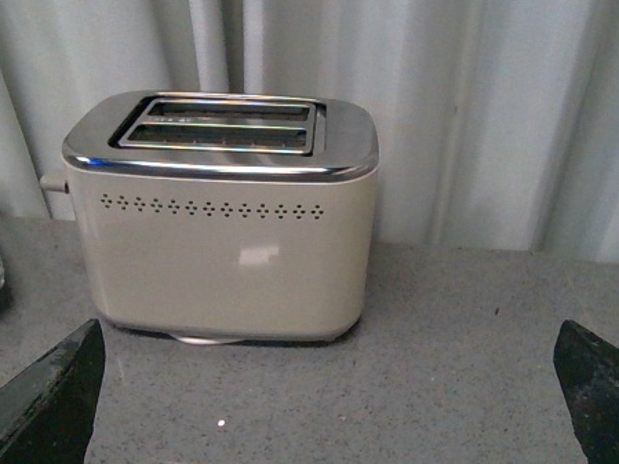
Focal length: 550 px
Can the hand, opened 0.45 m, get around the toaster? Yes.
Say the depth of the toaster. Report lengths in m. 0.409 m.
